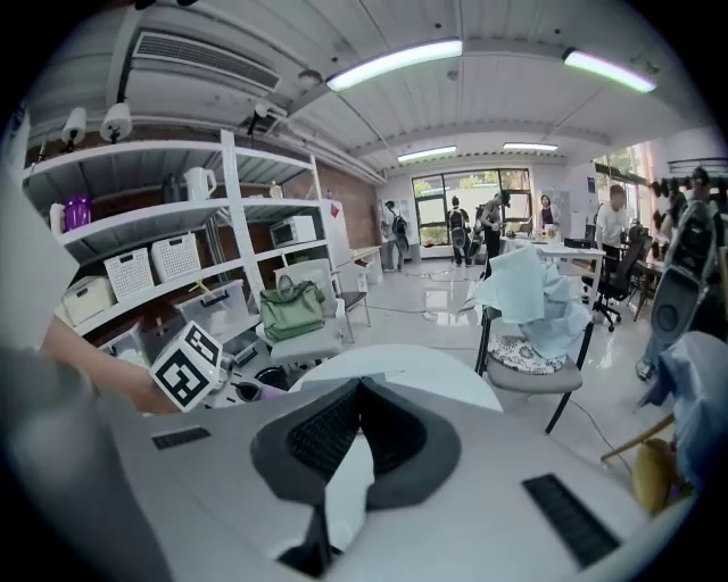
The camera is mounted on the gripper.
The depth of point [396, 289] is 300.5 cm.
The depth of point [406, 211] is 467.3 cm.
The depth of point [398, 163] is 393.9 cm.
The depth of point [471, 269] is 336.9 cm.
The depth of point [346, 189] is 334.1 cm.
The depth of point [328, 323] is 124.0 cm.
